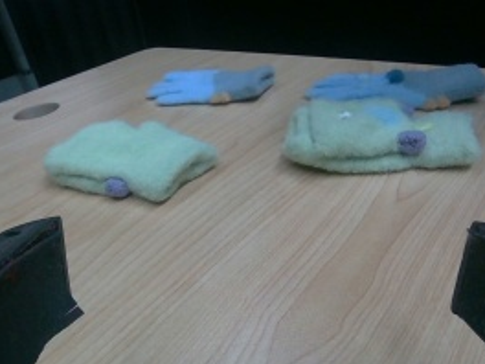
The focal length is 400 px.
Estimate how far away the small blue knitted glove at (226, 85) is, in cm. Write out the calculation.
Real size ≈ 13.1 cm
Edge pixels: (149, 89), (272, 83)
Size in the image = √((272 − 149)² + (89 − 83)²) = 123 px
Depth = focal length × real size / size in the image = 400 × 13.1 / 123 = 42.6 cm
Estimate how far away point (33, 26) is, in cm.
132.4
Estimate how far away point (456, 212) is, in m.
0.205
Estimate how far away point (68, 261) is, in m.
0.212
